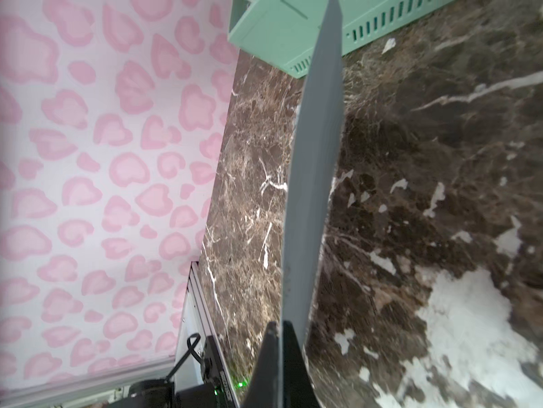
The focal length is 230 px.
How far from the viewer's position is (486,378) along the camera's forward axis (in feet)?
0.348

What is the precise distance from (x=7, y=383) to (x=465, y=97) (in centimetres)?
87.9

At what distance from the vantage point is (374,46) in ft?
0.597

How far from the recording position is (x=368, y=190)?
0.567ft

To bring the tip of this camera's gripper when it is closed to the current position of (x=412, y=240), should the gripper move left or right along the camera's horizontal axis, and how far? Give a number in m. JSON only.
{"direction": "right", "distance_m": 0.086}

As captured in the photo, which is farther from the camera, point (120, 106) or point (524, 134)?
point (120, 106)

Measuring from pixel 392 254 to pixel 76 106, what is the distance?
543 millimetres

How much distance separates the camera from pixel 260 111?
35.2 cm

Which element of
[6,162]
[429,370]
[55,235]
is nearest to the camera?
[429,370]

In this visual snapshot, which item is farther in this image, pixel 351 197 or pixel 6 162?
pixel 6 162

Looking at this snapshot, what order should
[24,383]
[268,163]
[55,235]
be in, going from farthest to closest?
[24,383] → [55,235] → [268,163]

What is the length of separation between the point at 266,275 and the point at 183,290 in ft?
1.416

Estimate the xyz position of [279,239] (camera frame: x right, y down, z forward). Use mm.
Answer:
(9, 39, 273)

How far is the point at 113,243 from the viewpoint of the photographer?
51.2 cm

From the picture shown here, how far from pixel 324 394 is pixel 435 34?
0.860 feet

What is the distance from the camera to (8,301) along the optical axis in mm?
461

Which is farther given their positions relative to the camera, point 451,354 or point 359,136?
point 359,136

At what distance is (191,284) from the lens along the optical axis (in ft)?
1.959

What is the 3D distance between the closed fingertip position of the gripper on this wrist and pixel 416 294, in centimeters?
9.5

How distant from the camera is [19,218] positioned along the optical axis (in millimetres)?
431

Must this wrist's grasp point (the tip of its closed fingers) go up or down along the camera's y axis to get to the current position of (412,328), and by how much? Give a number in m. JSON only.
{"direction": "down", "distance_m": 0.020}

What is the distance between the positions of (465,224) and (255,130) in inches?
11.70

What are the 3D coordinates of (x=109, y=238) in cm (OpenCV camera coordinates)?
(-35.2, 7.0, 50.6)

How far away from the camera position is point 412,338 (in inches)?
5.36

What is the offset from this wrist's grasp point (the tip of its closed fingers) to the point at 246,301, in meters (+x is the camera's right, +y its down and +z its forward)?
(-0.039, 0.080, 0.235)

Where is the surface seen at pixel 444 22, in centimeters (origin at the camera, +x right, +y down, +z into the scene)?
(10.8, -10.5, 13.9)

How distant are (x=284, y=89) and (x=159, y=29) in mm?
314
